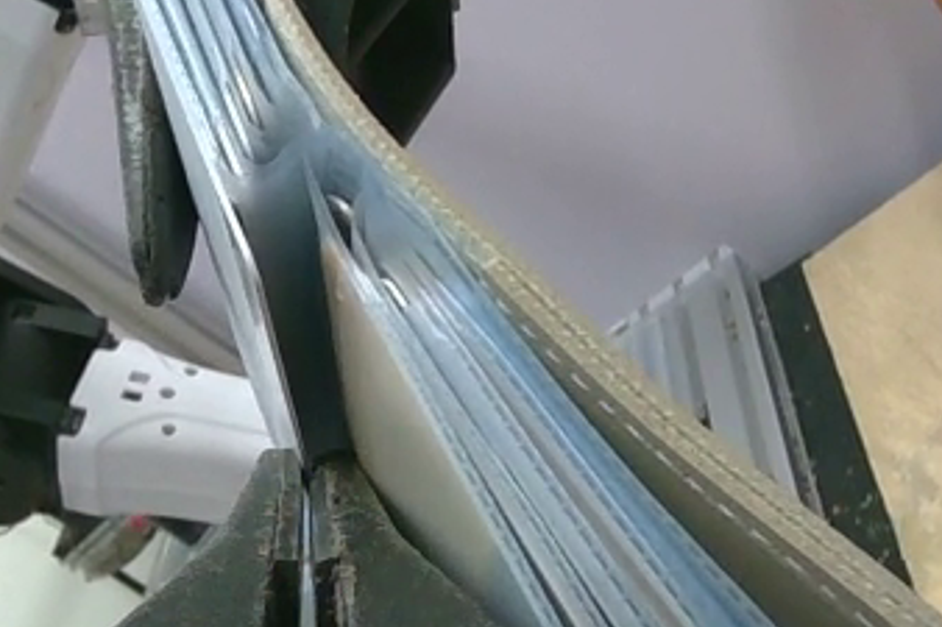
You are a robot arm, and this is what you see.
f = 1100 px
(1) Which sideways direction should the gripper take to stay clear of the holder near (634, 416)?
Solution: left
(2) Which way across the photo must the cream credit card near (408, 416) be dragged so that it reaches the holder near (634, 416)? Answer right or left.
Solution: right
